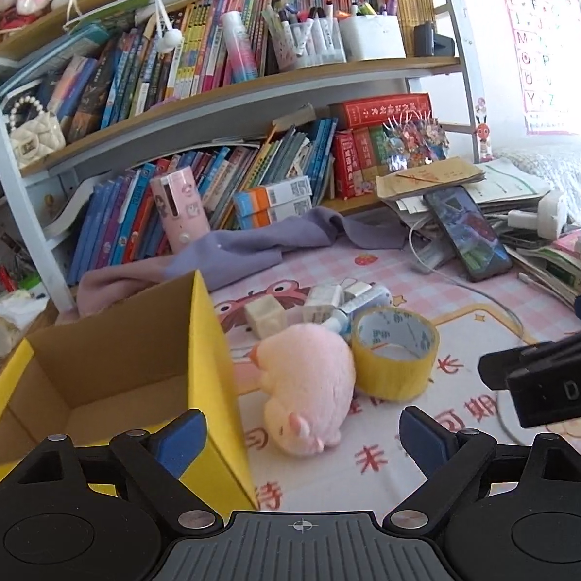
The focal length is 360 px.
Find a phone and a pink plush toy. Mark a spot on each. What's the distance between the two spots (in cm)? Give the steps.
Phone: at (465, 233), depth ~ 46.8 cm
Pink plush toy: at (303, 384), depth ~ 27.2 cm
Gap across the image ~ 28.7 cm
Depth gap = 46.8 - 27.2 = 19.6 cm
Straight-line distance = sqrt(gap across the image**2 + depth gap**2) = sqrt(28.7**2 + 19.6**2) = 34.8 cm
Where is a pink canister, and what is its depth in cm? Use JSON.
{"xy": [179, 209], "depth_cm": 59.5}
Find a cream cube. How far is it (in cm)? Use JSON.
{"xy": [264, 316], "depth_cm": 43.2}
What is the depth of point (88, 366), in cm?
36.9
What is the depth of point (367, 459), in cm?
27.1
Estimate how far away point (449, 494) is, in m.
0.065
